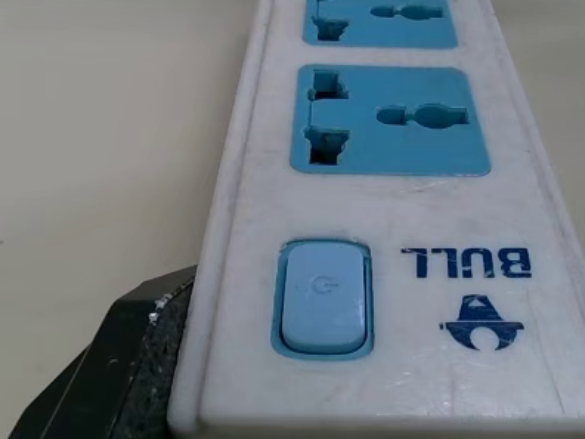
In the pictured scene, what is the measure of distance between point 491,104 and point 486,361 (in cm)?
5.5

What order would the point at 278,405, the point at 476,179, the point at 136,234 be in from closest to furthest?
1. the point at 278,405
2. the point at 476,179
3. the point at 136,234

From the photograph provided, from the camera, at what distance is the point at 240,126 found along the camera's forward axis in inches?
4.14

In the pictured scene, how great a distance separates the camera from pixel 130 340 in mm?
69

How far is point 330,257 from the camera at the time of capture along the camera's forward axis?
0.263 ft

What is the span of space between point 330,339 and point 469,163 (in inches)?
1.59

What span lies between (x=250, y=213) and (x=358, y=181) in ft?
0.058

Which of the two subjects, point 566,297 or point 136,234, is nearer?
point 566,297

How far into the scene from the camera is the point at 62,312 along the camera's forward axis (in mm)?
112

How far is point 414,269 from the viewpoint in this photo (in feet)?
0.257

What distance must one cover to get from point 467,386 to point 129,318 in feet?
0.137

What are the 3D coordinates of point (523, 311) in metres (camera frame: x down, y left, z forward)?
(0.012, -0.030, 0.073)

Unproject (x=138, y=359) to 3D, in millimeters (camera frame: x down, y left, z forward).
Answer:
(16, 17, 66)

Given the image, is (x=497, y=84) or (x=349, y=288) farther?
(x=497, y=84)

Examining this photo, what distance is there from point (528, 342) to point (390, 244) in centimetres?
2.3

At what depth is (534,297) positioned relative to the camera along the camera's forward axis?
74mm

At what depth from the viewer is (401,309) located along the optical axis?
0.243ft

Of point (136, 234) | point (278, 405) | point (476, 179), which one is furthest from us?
point (136, 234)

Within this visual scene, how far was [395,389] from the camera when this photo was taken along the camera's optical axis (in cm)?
6.6

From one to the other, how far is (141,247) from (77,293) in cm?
1.5

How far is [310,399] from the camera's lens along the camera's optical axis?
6.6 centimetres

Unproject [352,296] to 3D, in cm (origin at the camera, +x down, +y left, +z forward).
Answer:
(1.0, -0.8, 7.5)
